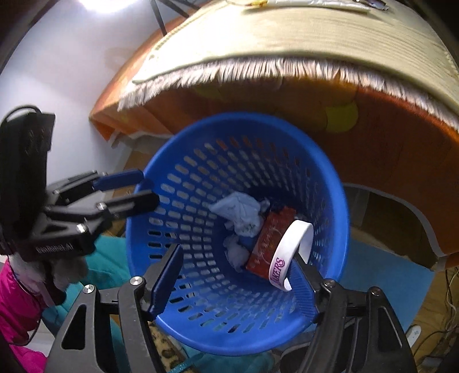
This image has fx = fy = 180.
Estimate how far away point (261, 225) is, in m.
0.361
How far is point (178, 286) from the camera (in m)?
0.224
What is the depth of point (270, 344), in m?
0.099
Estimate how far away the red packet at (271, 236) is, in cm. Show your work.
True size ≈ 15.4 cm
Edge pixels: (256, 274), (285, 206)
Size in the image = √((285 - 256)² + (274 - 206)²) = 74 px
Distance from the camera = focal length · true size / size in the image = 180 · 15.4 / 74 = 37.5 cm
